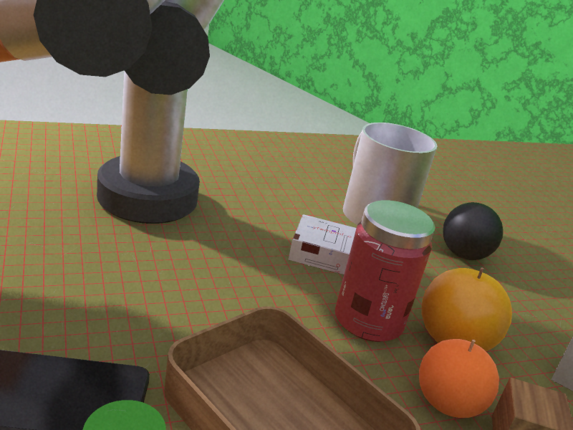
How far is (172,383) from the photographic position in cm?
43.3

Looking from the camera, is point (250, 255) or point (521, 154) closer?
point (250, 255)

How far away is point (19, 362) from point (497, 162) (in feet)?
2.689

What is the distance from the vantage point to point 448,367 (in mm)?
459

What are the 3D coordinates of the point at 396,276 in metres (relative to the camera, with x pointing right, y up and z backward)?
(0.092, -0.052, -0.507)

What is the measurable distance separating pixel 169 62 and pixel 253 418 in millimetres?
337

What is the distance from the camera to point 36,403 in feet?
1.356

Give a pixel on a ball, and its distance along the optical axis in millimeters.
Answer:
[473,231], 670 millimeters

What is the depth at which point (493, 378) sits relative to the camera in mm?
460

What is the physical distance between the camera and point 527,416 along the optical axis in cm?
43.5

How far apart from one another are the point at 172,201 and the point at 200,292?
0.127m

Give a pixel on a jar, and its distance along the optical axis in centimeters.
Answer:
(384,270), 50.5 centimeters

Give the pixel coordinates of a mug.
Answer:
[388, 167]

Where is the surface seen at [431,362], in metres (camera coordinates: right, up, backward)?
(0.112, -0.115, -0.470)

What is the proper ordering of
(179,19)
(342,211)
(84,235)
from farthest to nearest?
(342,211) > (84,235) > (179,19)

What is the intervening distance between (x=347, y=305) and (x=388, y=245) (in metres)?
0.076

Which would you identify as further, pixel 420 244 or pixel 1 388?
pixel 420 244

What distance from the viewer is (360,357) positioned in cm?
52.6

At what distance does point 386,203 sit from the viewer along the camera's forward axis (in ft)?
1.753

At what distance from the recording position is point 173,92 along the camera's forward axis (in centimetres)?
59.7
